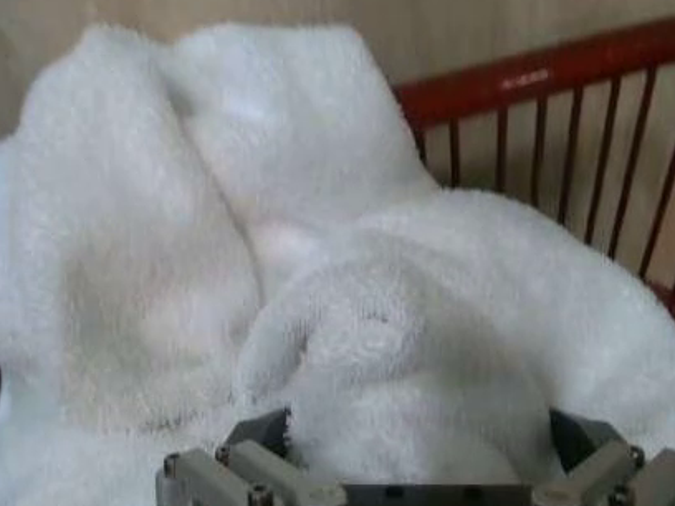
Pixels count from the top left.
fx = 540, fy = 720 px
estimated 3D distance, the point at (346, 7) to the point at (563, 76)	0.110 meters
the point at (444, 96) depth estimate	0.255 meters
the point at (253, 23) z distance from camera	0.267 meters
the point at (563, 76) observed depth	0.250 meters
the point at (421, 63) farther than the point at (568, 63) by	0.042 meters
